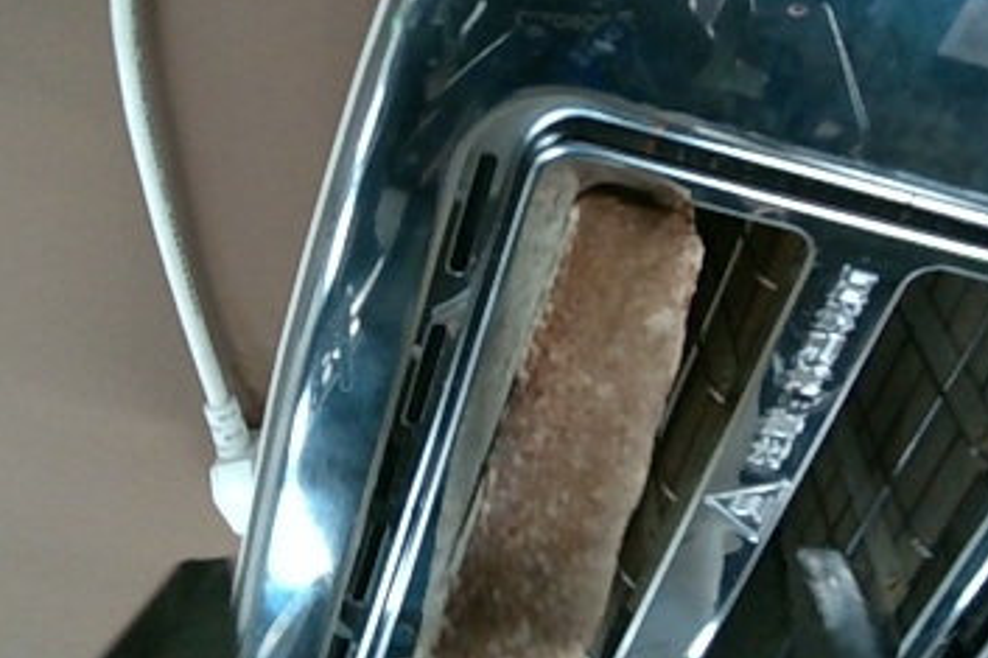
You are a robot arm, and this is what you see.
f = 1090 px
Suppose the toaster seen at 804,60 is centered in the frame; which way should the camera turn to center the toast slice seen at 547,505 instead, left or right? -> Left
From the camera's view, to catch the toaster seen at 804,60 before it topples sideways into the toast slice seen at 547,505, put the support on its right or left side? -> Left
